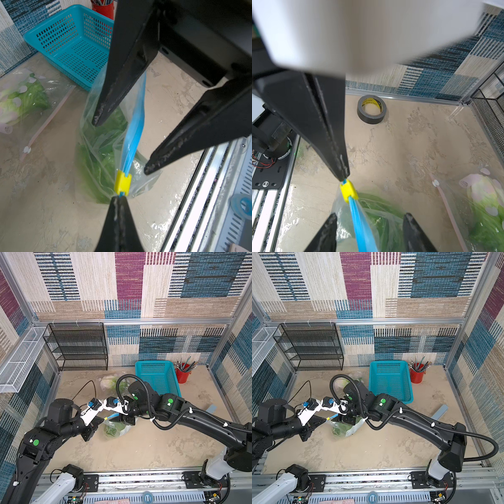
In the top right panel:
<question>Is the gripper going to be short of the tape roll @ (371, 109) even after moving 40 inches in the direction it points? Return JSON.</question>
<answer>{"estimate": false}</answer>
